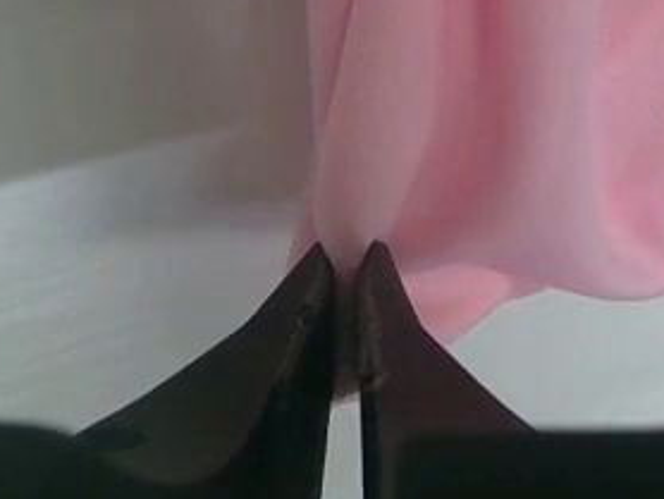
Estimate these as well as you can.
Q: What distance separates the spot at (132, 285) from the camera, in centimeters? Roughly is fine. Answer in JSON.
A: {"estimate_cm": 18}
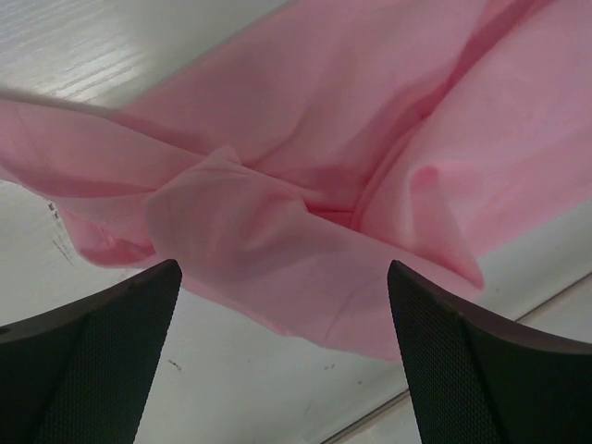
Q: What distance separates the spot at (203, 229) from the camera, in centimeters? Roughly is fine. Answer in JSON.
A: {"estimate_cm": 17}
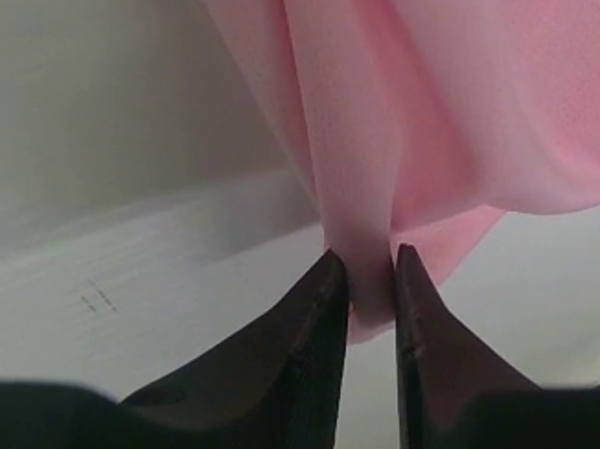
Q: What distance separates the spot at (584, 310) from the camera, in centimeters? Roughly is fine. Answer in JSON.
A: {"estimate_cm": 25}
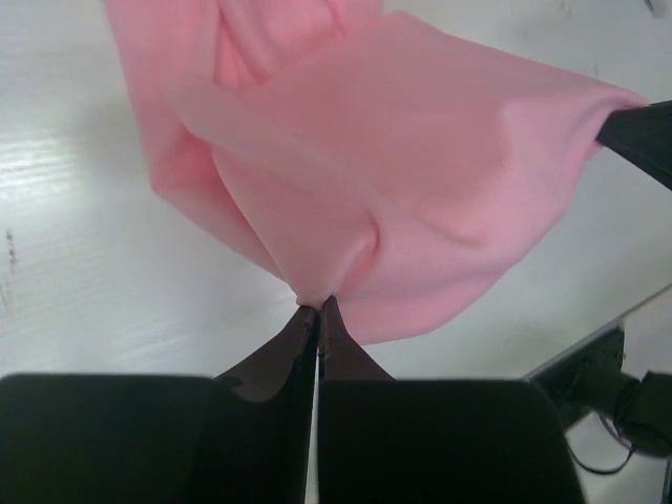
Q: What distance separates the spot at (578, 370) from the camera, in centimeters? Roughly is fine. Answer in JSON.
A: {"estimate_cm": 53}
